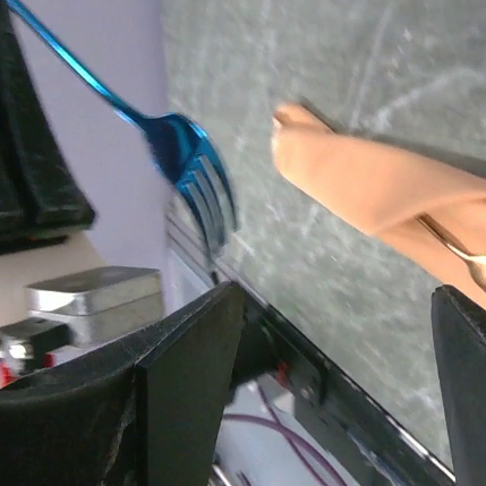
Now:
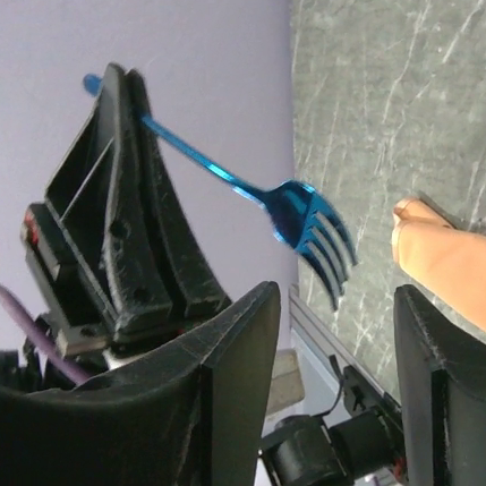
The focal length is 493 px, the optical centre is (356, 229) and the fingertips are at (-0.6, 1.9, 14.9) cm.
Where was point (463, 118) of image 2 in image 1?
[345, 16]
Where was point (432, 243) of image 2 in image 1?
[313, 148]
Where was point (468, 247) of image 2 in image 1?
[349, 151]
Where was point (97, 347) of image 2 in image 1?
out of view
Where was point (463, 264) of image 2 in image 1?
[344, 168]
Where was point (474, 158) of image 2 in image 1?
[355, 59]
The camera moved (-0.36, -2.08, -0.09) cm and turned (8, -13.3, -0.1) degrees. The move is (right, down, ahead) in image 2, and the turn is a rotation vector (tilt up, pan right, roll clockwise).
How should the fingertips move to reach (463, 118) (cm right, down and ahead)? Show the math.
In image 1: (345, 16)
Lens distortion: small
With the camera's turn undone = (345, 16) rotated by (-8, 13.3, 0.1) degrees = (459, 90)
Disparity in y = 90 - 118 = -28 px
Pixels from centre = 90 - 229 = -139 px
Depth = (focal length * move down - pixels from centre * move ahead) / disparity = (493 * (-2.08) - (-139) * (-0.09)) / (-28) = (-1025.44 - 12.51) / (-28) = -1037.95 / (-28) = 37.1 cm
Right of the camera = (x - centre x) * depth / focal length = (463 - 356) * 37.1 / 493 = 8.1 cm
Down from the camera = (y - centre y) * depth / focal length = (118 - 229) * 37.1 / 493 = -8.4 cm
From the fingertips = (right, down, depth) - fingertips = (8.1, -8.4, 37.1) - (-0.6, 1.9, 14.9) = (8.7, -10.3, 22.2) cm
Between the fingers? no
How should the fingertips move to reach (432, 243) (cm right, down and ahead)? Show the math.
In image 1: (313, 148)
Lens distortion: small
With the camera's turn undone = (313, 148) rotated by (-8, 13.3, 0.1) degrees = (428, 218)
Disparity in y = 218 - 243 = -25 px
Pixels from centre = 218 - 229 = -11 px
Depth = (focal length * move down - pixels from centre * move ahead) / disparity = (493 * (-2.08) - (-11) * (-0.09)) / (-25) = (-1025.44 - 0.99) / (-25) = -1026.43 / (-25) = 41.1 cm
Right of the camera = (x - centre x) * depth / focal length = (432 - 356) * 41.1 / 493 = 6.3 cm
Down from the camera = (y - centre y) * depth / focal length = (243 - 229) * 41.1 / 493 = 1.2 cm
From the fingertips = (right, down, depth) - fingertips = (6.3, 1.2, 41.1) - (-0.6, 1.9, 14.9) = (6.9, -0.7, 26.2) cm
Between the fingers? no
